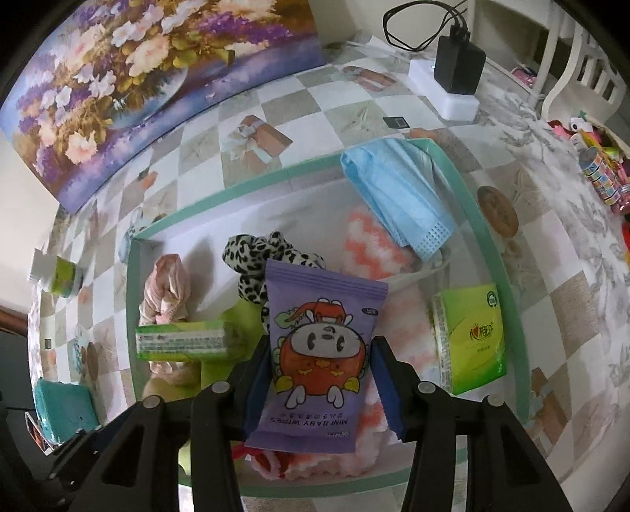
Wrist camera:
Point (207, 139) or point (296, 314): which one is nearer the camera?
point (296, 314)
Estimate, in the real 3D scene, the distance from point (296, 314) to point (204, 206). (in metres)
~0.145m
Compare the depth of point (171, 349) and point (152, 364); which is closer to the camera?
point (171, 349)
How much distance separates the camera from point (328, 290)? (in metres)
~0.114m
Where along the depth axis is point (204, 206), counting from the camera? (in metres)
~0.190m
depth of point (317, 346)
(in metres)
~0.106m
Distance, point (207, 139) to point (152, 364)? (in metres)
~0.267m
